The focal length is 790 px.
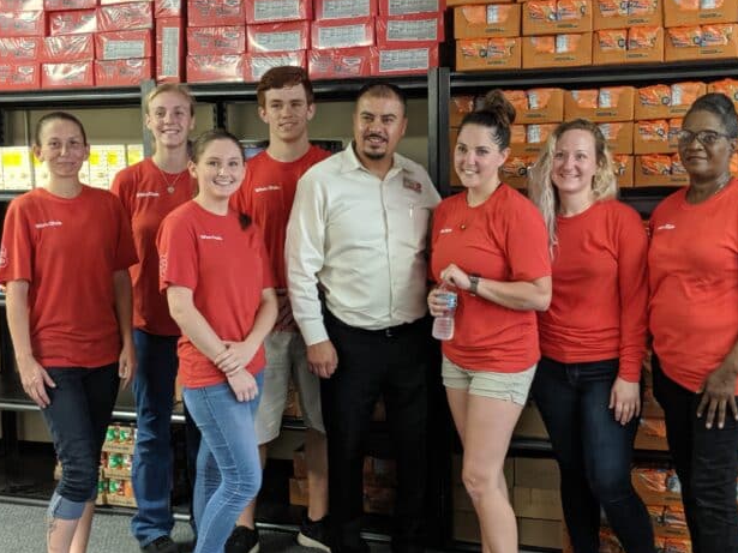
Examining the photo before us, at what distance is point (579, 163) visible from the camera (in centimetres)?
249

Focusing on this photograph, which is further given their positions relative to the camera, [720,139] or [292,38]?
[292,38]

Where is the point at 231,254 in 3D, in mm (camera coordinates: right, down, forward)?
(-430, -67, 2464)

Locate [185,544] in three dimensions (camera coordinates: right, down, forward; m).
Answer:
(-0.77, 1.12, 3.30)

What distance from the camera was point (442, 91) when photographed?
3.06m

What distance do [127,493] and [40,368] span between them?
1249 millimetres

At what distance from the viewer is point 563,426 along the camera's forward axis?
2.61 metres

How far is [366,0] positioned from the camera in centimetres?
321

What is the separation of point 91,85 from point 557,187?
2163mm

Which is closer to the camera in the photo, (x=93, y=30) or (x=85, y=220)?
(x=85, y=220)

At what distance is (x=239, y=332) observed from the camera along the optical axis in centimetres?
250

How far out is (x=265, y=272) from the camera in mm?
2628

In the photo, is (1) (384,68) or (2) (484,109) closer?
(2) (484,109)

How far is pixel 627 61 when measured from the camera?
2897 mm

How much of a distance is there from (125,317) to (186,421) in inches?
20.7

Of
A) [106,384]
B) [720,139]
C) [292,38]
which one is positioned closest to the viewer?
[720,139]

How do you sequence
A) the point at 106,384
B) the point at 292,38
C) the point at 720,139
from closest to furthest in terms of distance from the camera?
the point at 720,139, the point at 106,384, the point at 292,38

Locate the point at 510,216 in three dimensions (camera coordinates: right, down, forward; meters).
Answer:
(0.43, -0.18, 2.37)

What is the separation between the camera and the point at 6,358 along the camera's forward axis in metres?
4.33

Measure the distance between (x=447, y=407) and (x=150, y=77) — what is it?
1.92m

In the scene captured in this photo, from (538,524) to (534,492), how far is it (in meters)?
0.14

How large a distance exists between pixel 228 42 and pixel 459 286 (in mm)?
1690

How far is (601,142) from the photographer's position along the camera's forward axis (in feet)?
8.35
